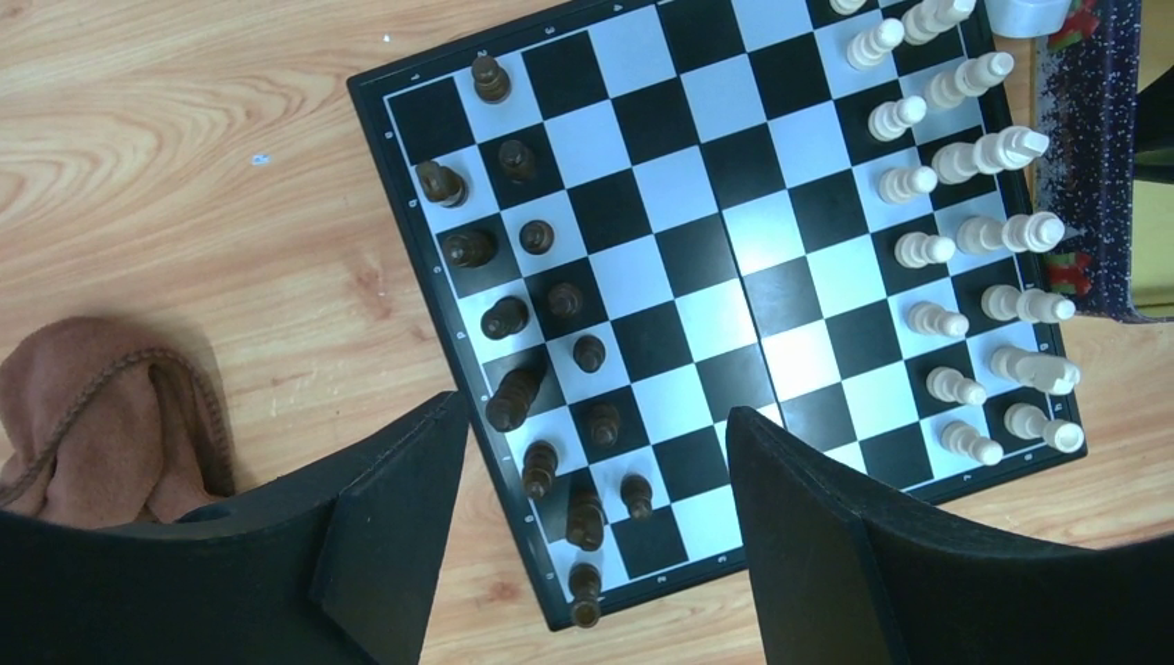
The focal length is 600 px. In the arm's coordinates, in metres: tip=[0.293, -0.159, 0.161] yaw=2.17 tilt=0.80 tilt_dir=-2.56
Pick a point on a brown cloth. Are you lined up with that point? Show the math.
Brown cloth: pixel (111, 421)
Where the gripper would land if lowered vertically: (591, 360)
Error right in the image ≈ -0.210 m
Error up in the image ≈ -0.031 m
Image right, in the arm's axes = (cos(yaw), sin(yaw)) = (cos(2.17), sin(2.17)) = (-0.564, 0.826)
Image up, in the arm's axes = (-sin(yaw), cos(yaw)) = (-0.826, -0.564)
Move = error right × image right + error up × image up = -0.210 × (-0.564, 0.826) + (-0.031) × (-0.826, -0.564) = (0.144, -0.156) m
Target = tip + move = (0.293, -0.159) + (0.144, -0.156) = (0.437, -0.315) m
Length of the move = √(0.144² + (-0.156)²) = 0.212 m
Lined up (within 0.02 m)? 0.212 ≥ 0.02, so no
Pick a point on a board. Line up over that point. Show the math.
Board: pixel (687, 107)
Where the gripper would land if lowered vertically: (591, 360)
Error right in the image ≈ 0.040 m
Error up in the image ≈ 0.114 m
Image right, in the arm's axes = (cos(yaw), sin(yaw)) = (cos(2.17), sin(2.17)) = (-0.564, 0.826)
Image up, in the arm's axes = (-sin(yaw), cos(yaw)) = (-0.826, -0.564)
Move = error right × image right + error up × image up = 0.040 × (-0.564, 0.826) + 0.114 × (-0.826, -0.564) = (-0.117, -0.031) m
Target = tip + move = (0.293, -0.159) + (-0.117, -0.031) = (0.176, -0.190) m
Length of the move = √((-0.117)² + (-0.031)²) = 0.121 m
Lined up before moving (within 0.02 m)? 0.121 ≥ 0.02, so no
